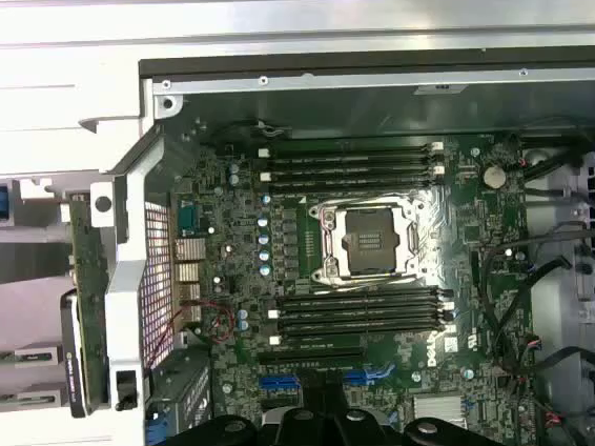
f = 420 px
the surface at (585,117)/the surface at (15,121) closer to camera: The surface at (585,117).
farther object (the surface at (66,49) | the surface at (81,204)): The surface at (66,49).
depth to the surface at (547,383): 36 centimeters.
